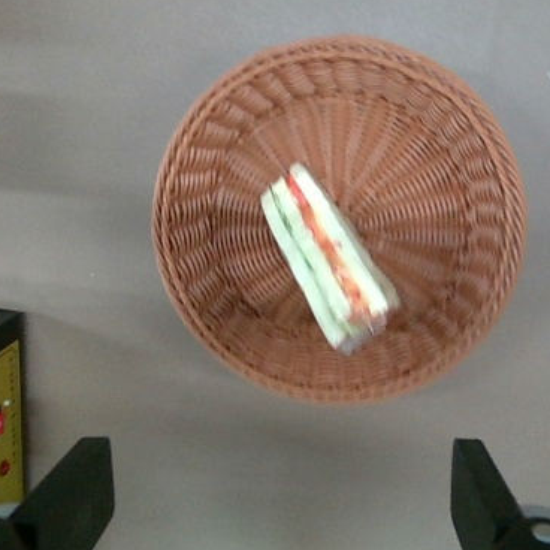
Which border of the frame, left or right, lies nearest the basket seen at (407, 150)?
(a) right
(b) left
-> a
Sweeping your eyes across from the left edge, would the basket seen at (407, 150) be seen after or before the midpoint?
(a) before
(b) after
-> b
